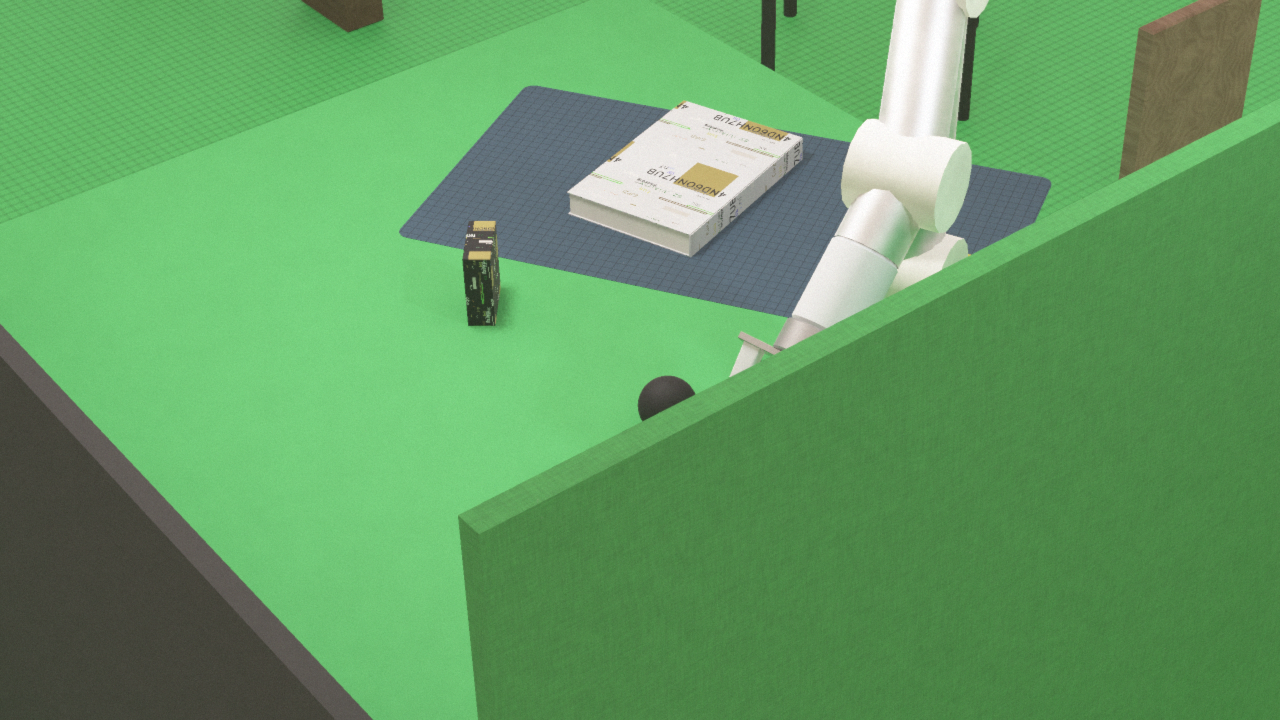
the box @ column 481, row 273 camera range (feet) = 6.9
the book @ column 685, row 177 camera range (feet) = 7.6
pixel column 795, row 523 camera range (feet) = 4.3
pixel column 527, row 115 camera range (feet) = 8.1
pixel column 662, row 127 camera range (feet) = 7.9
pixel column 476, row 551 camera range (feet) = 3.7
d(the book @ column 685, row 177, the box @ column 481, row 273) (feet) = 1.0
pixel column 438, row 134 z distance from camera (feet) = 8.0
